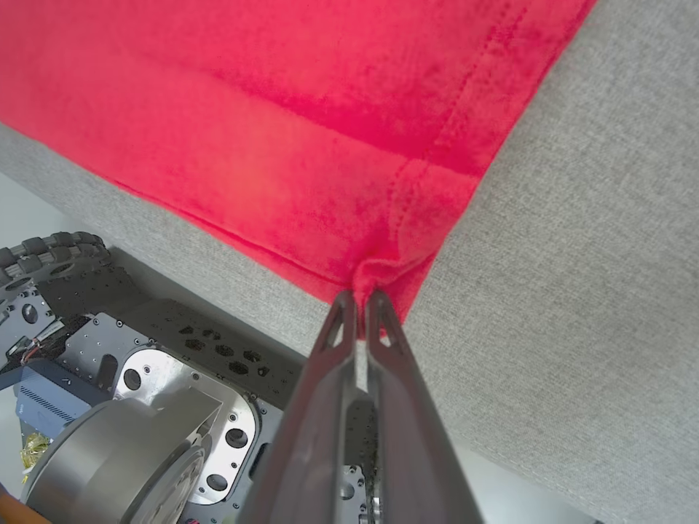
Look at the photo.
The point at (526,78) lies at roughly 104 mm from the camera.
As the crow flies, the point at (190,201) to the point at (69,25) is 76 mm.
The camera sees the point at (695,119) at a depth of 98 mm.
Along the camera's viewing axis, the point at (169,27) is 121 mm out.
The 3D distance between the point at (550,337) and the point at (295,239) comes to 102 mm.
